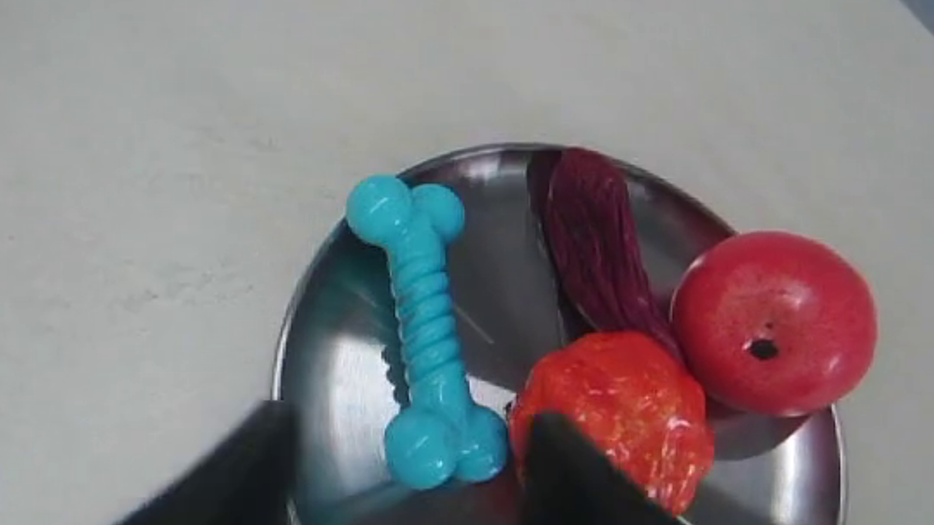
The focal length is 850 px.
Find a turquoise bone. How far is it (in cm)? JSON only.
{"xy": [423, 331], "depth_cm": 35.7}
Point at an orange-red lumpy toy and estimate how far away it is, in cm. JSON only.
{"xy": [621, 411], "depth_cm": 33.2}
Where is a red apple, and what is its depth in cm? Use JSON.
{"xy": [773, 321], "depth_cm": 35.7}
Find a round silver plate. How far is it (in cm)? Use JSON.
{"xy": [361, 394], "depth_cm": 37.1}
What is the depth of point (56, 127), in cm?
39.0
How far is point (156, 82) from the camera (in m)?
0.41
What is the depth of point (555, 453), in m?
0.10
